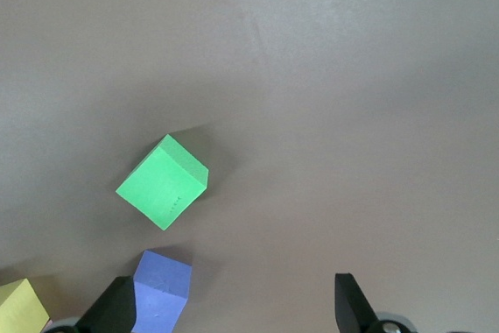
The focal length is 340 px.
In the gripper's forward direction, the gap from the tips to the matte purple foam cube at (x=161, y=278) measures 19.2 centimeters.
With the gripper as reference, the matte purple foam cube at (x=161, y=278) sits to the left.
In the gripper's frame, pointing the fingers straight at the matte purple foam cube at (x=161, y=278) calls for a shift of 9.1 centimeters left and 9.3 centimeters down.
